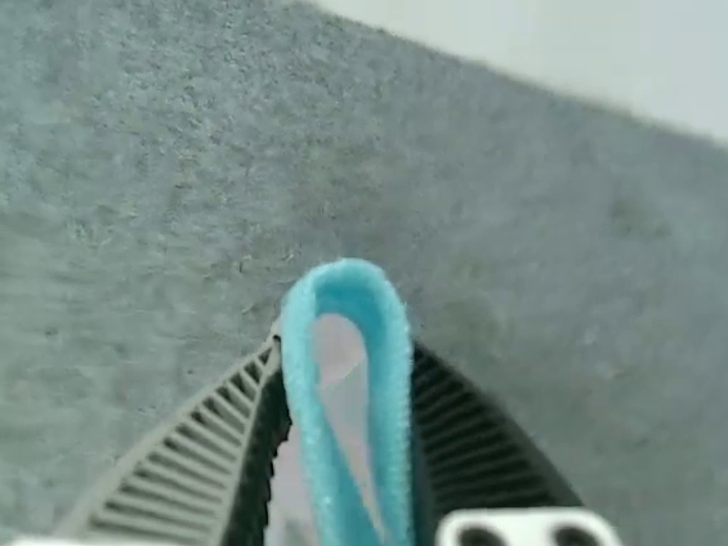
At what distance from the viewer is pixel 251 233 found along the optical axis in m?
0.252

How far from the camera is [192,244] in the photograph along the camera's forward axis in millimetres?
245

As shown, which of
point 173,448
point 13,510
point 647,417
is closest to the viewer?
point 173,448

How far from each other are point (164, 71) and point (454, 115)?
5.25 inches

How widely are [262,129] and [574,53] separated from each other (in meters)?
0.167

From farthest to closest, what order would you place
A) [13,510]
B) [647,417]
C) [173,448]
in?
[647,417] > [13,510] > [173,448]

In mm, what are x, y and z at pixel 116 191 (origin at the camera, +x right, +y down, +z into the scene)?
(-102, -34, 241)

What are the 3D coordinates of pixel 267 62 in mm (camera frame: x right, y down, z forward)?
(-43, -95, 264)

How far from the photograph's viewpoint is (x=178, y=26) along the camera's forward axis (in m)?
0.256

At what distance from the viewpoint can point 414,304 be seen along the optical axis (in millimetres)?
264

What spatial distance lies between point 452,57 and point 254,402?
0.759 ft

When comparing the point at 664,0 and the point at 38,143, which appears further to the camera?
the point at 664,0

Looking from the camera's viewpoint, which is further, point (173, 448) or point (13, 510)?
point (13, 510)

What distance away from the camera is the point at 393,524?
0.096m

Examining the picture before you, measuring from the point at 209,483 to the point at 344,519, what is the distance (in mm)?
25

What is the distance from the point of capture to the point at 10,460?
21.9 centimetres

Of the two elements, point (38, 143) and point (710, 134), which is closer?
point (38, 143)

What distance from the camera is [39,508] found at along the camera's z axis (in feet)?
0.719

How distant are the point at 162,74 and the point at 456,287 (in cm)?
16.0

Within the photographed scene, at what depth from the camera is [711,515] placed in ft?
0.930

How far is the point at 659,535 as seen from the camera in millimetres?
276

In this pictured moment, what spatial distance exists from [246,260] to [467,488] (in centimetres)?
18.0

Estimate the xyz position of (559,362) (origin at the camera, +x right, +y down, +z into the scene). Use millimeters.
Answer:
(93, 42, 276)
